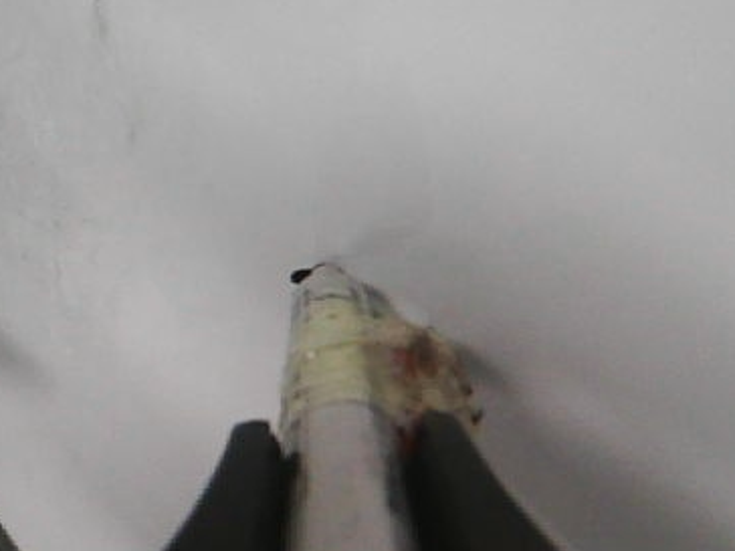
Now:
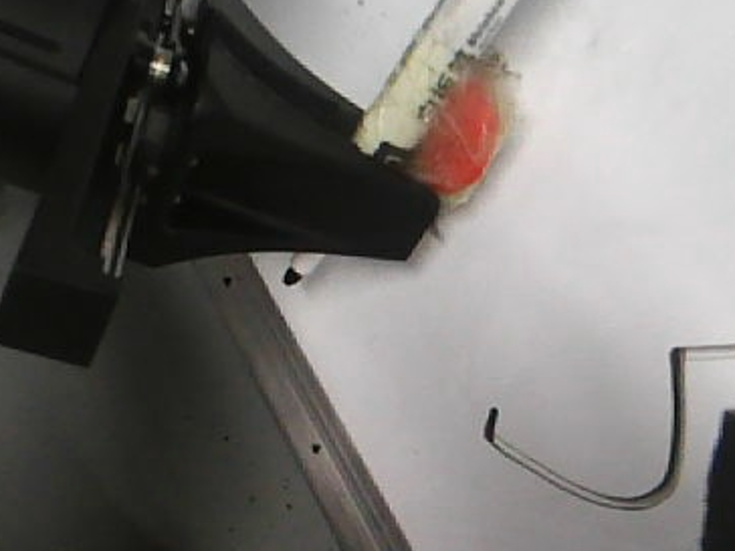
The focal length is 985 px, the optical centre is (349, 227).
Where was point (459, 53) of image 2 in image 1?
moved
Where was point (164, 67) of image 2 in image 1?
moved
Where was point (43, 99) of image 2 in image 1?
moved
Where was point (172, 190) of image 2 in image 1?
moved
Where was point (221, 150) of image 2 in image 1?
moved
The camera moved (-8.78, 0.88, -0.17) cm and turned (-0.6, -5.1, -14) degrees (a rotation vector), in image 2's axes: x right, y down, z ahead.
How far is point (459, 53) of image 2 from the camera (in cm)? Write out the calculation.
In image 1: it moved, so can't triangulate
Estimated depth ≈ 23.7 cm
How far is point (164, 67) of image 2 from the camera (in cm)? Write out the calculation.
In image 1: it moved, so can't triangulate
Estimated depth ≈ 21.2 cm
